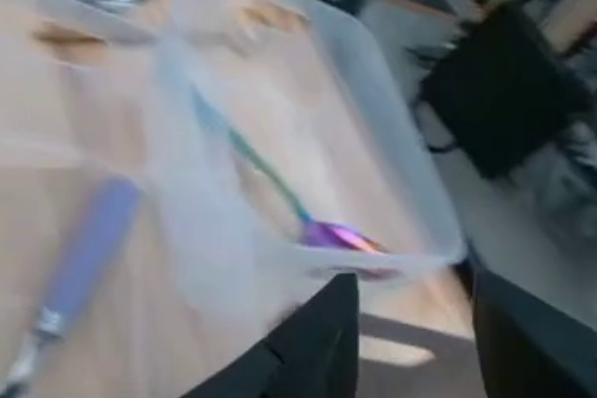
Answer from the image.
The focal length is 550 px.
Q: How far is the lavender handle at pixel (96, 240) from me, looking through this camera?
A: about 25.0 centimeters
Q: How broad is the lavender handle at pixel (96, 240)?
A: about 2.0 centimeters
